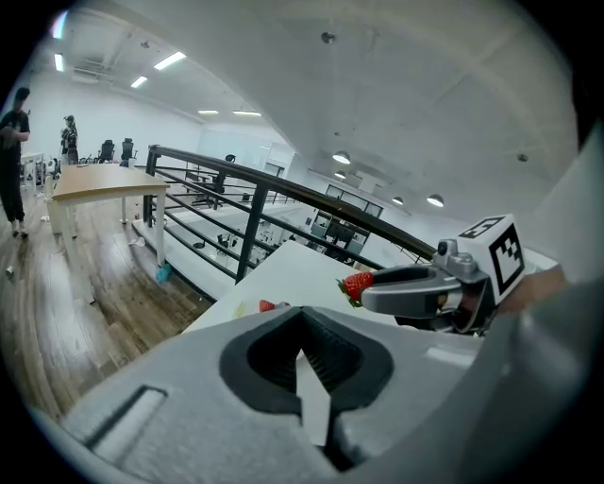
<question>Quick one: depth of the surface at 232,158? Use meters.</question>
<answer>2.4 metres.</answer>
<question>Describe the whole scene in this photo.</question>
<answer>A wide, fisheye view shows a bright indoor space with a wood-look floor, white walls and ceiling lights. A dark metal railing runs past a light-topped table, and red fruit can be seen near a gray gripper with a black-and-white marker. A person in dark clothes stands on the far left.</answer>
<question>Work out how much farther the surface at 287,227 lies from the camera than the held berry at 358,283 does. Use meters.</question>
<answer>0.7 metres.</answer>
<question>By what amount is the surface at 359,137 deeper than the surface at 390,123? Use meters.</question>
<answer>1.2 metres.</answer>
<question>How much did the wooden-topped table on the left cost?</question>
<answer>The photo can't show what the table cost, so I can't tell.</answer>
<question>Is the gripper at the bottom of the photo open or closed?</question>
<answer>I can't tell for sure, because its jaws aren't shown clearly enough.</answer>
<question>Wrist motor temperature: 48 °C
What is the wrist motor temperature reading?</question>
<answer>The wrist motor temperature reads 48 °C.</answer>
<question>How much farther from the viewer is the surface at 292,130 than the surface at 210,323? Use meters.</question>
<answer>3.1 metres.</answer>
